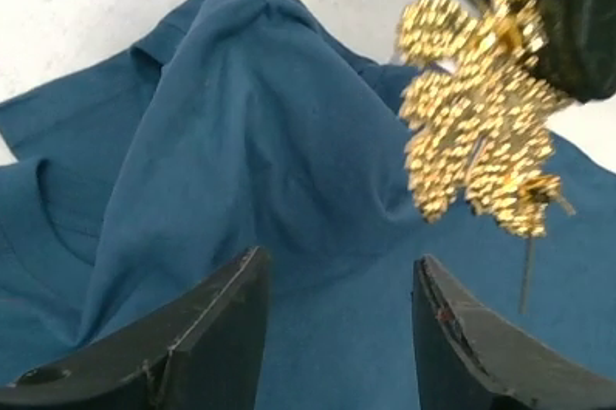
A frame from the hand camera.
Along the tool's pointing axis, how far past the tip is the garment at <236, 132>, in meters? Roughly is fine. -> 0.09 m or so.
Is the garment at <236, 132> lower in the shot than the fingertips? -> No.
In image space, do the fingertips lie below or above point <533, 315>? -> The fingertips appear above point <533, 315> in the image.
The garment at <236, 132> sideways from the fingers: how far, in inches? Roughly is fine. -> Maybe 2 in left.
